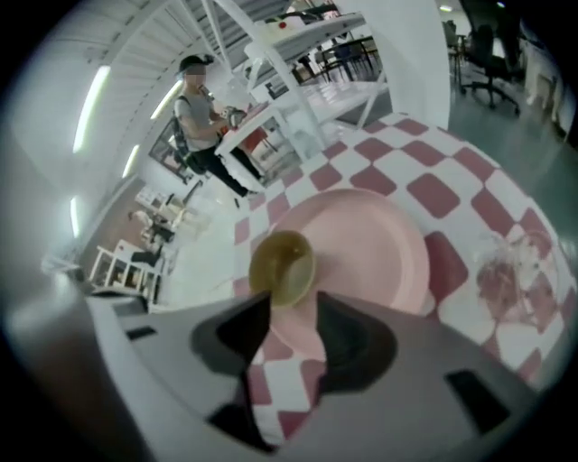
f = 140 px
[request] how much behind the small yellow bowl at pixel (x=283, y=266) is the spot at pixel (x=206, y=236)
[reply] 1.922 meters
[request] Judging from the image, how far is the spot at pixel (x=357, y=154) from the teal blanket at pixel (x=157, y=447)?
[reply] I can't spot any teal blanket.
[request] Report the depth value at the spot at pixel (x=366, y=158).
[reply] 0.263 meters
